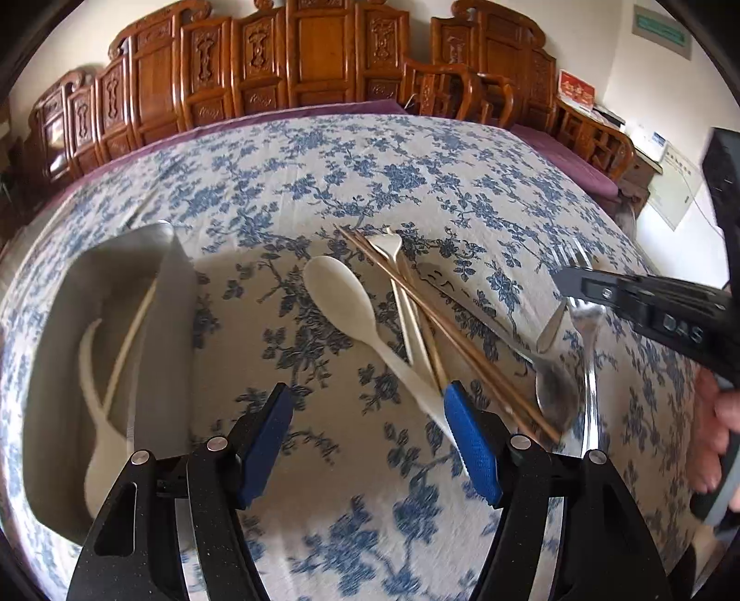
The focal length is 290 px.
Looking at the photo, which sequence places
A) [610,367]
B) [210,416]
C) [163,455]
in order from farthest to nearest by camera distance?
1. [610,367]
2. [210,416]
3. [163,455]

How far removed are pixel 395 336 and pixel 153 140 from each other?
4.385ft

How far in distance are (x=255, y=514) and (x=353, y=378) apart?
0.10m

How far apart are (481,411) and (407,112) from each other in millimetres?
1094

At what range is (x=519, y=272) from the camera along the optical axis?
0.719ft

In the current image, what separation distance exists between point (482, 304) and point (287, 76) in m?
1.13

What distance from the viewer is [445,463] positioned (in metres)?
0.13

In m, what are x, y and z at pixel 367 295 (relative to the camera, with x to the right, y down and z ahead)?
(-0.001, -0.013, 0.193)

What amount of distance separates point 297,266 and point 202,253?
92mm

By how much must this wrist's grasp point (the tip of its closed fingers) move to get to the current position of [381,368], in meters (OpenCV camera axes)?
(0.007, -0.004, 0.033)

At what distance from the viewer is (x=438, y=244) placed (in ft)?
0.76

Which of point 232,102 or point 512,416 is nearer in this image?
point 512,416

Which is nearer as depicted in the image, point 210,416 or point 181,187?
point 210,416

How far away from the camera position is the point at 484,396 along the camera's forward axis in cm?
15.5

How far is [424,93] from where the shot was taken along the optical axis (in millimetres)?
715

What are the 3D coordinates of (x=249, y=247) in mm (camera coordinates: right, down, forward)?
(-99, -56, 216)

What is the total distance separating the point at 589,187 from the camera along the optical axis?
67.6 cm

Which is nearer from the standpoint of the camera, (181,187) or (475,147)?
(181,187)

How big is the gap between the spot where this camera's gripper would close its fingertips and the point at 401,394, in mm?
32

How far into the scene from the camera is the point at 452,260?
0.22m

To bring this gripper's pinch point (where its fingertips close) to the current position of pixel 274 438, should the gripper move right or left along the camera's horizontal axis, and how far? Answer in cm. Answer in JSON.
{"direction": "left", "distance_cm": 3.3}

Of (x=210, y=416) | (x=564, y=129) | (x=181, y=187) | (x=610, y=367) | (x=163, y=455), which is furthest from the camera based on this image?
(x=564, y=129)

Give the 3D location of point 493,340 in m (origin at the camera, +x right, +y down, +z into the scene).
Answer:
(0.083, 0.017, 0.178)

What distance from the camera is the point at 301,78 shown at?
0.78 metres

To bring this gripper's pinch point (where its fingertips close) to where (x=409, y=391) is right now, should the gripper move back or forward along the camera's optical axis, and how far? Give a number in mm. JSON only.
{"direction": "forward", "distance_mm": 25}

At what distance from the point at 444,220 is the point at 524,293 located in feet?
0.33

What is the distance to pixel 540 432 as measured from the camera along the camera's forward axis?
5.52 inches
